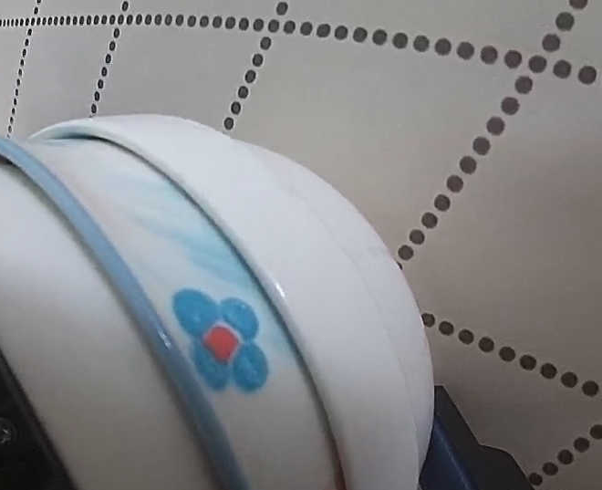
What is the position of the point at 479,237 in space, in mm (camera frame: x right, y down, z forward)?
(36, -1, 109)

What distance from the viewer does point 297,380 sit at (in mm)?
67

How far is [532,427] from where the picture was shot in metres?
0.109

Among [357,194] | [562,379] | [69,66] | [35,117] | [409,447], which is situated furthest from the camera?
[35,117]

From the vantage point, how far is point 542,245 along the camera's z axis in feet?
0.331

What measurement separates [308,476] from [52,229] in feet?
0.141

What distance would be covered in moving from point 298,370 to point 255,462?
13 mm

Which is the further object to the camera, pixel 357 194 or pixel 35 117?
pixel 35 117

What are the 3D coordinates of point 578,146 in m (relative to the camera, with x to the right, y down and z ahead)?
(0.050, -0.018, 0.092)

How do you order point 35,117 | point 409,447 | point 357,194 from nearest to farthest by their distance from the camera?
point 409,447 → point 357,194 → point 35,117

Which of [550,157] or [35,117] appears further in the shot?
[35,117]

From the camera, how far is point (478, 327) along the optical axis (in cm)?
11.3

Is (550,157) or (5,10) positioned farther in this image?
(5,10)

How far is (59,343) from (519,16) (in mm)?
92

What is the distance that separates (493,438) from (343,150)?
2.87 inches

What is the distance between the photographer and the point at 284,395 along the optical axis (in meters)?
0.065

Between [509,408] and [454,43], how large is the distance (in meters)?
0.076

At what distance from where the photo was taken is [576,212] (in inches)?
3.75

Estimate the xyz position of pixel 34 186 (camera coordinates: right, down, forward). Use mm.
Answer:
(-33, -7, 64)

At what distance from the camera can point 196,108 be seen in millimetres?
149

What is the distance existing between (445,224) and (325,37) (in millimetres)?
48

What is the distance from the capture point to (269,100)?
0.133 m

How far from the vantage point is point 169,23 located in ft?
0.486
